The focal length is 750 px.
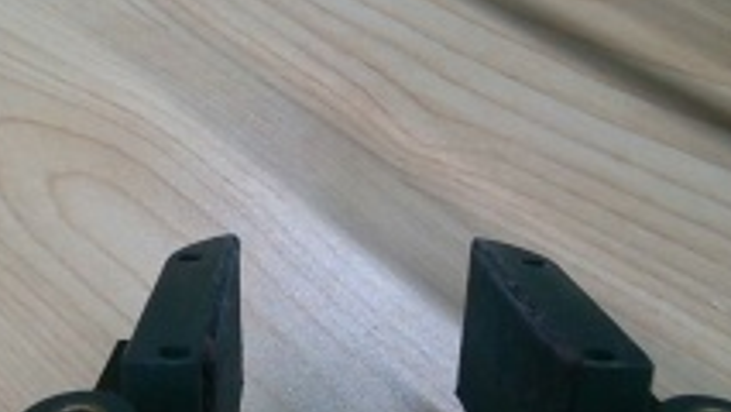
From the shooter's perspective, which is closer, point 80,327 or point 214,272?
point 214,272

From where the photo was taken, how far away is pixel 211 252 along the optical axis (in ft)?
0.304

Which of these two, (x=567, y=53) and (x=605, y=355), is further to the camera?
(x=567, y=53)

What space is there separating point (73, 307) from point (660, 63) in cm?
13.2

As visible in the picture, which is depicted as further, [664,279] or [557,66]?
[557,66]

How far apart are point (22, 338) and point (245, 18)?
0.090 m

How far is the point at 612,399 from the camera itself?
72 millimetres

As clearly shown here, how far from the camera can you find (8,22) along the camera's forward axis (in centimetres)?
17.0

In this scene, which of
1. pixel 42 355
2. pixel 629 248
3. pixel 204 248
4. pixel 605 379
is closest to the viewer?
pixel 605 379

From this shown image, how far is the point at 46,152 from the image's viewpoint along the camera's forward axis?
5.71 inches

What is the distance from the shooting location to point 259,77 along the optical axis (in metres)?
0.162

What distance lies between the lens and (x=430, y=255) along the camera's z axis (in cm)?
13.4

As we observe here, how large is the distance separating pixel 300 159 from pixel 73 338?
0.055m

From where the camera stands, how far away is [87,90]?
15.7 centimetres

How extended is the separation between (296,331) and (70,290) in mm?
40

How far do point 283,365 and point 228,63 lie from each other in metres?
0.075

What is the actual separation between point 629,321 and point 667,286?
1.1 cm

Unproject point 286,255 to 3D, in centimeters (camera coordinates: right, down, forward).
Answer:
(-1.4, 0.9, 13.2)

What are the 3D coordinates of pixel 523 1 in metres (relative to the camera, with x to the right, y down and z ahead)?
(0.036, -0.047, 0.182)

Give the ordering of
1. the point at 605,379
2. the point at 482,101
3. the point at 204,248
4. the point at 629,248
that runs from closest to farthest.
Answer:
the point at 605,379 < the point at 204,248 < the point at 629,248 < the point at 482,101

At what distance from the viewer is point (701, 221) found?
0.469 ft

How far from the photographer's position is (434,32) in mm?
174

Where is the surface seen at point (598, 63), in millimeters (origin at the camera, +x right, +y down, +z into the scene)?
(50, -30, 170)
